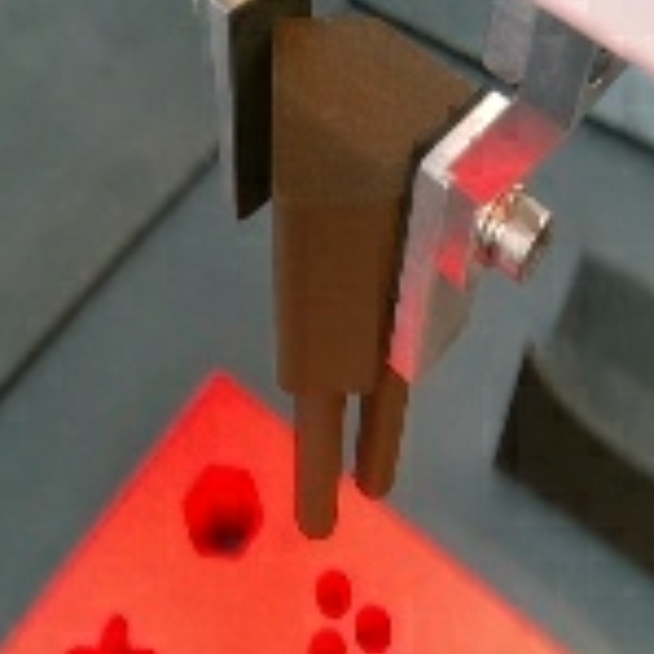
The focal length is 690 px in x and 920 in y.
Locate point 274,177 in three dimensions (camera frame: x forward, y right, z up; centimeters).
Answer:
(12.4, -0.9, 2.0)

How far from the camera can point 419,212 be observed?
115mm

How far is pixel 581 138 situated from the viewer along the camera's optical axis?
1.658 feet

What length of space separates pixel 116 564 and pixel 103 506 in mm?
74

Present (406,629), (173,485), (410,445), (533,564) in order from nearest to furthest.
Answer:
(406,629), (173,485), (533,564), (410,445)

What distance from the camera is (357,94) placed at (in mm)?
131

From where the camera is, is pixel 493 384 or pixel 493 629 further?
pixel 493 384

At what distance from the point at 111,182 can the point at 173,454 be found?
0.603 feet

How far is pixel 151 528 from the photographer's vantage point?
296 mm

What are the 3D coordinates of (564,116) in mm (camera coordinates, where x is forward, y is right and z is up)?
(101, 34, 22)

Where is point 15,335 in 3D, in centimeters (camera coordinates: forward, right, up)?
(39.7, -18.4, -0.4)

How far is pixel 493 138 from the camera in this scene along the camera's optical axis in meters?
0.110

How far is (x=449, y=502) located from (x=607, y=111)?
0.268 metres

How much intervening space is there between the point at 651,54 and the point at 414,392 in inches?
12.91

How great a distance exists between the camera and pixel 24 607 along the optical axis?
32.8 cm

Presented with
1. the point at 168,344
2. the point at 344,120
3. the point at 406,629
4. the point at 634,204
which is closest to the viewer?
the point at 344,120

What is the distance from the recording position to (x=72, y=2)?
0.429m

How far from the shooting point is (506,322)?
1.377 ft

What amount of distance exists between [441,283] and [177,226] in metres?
0.365

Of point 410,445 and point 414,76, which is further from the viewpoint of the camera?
point 410,445

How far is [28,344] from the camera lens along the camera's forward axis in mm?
403

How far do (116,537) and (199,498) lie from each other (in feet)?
0.132

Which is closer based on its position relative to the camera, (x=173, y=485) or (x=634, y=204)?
(x=173, y=485)
